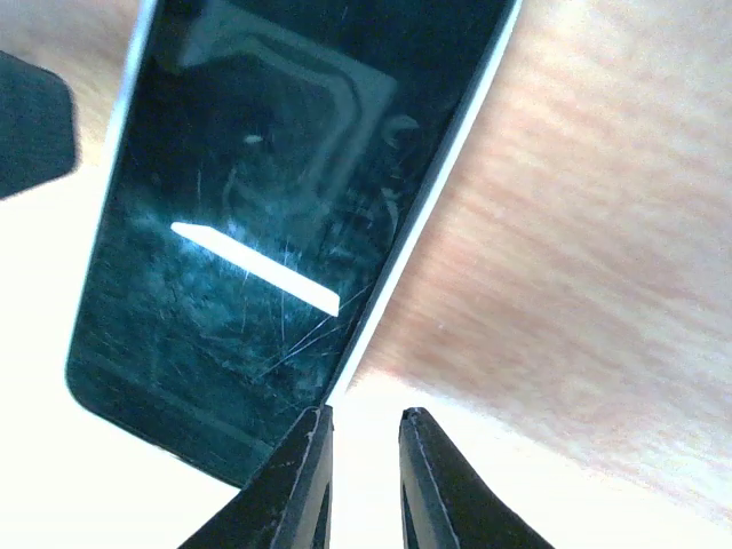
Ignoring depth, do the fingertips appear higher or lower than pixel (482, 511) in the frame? higher
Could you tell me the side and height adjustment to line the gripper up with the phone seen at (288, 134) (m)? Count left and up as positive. [0.018, 0.055]
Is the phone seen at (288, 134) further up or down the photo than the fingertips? up
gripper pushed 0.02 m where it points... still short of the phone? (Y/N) Y
